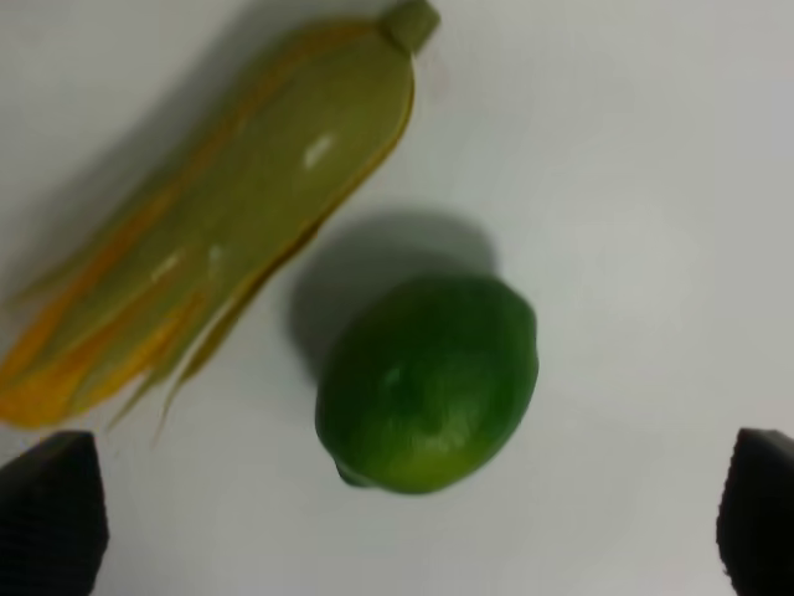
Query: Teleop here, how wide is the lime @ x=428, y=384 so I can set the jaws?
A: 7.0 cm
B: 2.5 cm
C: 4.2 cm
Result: A: 7.0 cm
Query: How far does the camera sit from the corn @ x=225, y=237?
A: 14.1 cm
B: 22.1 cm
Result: B: 22.1 cm
